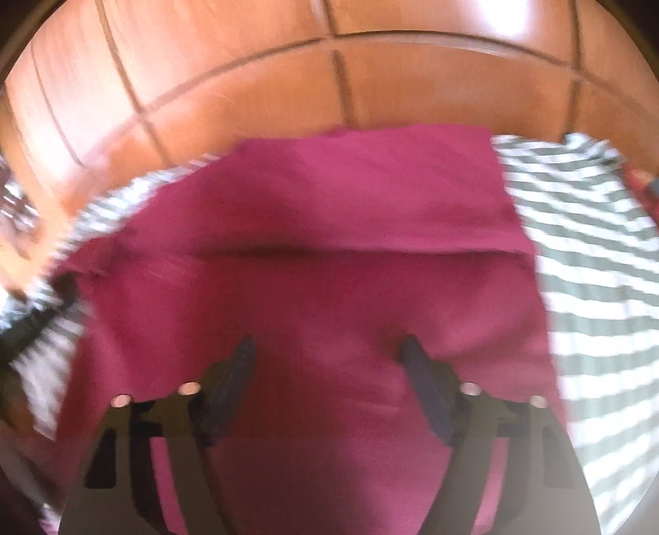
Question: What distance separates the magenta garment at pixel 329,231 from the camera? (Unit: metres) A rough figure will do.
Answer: approx. 0.18 metres

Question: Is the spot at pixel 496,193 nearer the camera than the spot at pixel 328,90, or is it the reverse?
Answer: the spot at pixel 496,193

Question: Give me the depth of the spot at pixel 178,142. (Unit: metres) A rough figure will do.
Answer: approx. 0.40 metres

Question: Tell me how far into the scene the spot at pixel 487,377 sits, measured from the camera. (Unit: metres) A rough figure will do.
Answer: approx. 0.10 metres

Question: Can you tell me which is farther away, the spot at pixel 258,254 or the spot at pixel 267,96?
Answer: the spot at pixel 267,96

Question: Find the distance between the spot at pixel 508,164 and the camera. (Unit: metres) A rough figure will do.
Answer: approx. 0.21 metres

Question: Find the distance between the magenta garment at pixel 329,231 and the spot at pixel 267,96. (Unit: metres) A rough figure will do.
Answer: approx. 0.31 metres

